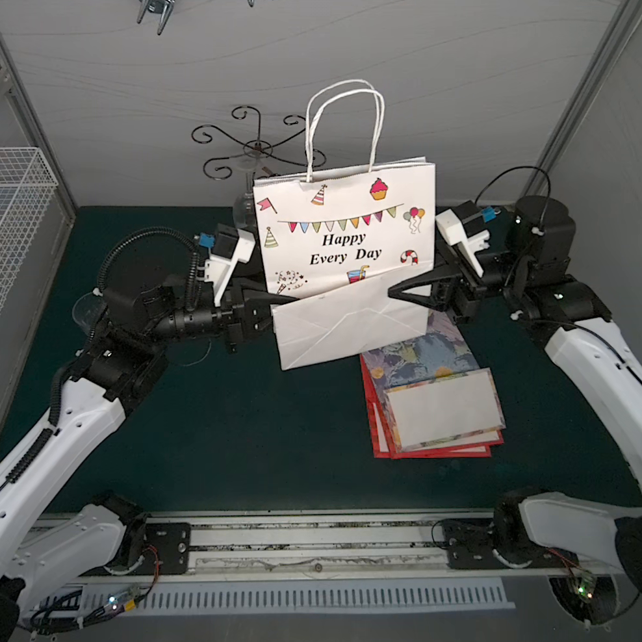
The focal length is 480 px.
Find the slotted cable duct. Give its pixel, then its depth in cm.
(98, 598), 71.1 cm
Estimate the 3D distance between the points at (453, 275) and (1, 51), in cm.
92.2
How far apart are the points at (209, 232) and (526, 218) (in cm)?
37.1
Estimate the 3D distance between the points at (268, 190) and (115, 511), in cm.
48.6
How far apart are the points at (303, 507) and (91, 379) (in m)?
0.471
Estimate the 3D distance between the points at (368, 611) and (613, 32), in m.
1.091
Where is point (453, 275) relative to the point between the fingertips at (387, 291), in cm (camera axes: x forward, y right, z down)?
-1.7, 7.8, -2.1
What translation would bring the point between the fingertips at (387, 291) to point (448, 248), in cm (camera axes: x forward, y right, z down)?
0.7, 8.0, -5.5
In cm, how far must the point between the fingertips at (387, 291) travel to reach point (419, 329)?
10.0
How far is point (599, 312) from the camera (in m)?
0.530
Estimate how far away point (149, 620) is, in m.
0.701
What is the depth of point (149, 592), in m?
0.711
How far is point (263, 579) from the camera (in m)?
0.728
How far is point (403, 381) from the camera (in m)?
0.899
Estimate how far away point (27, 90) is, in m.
0.999
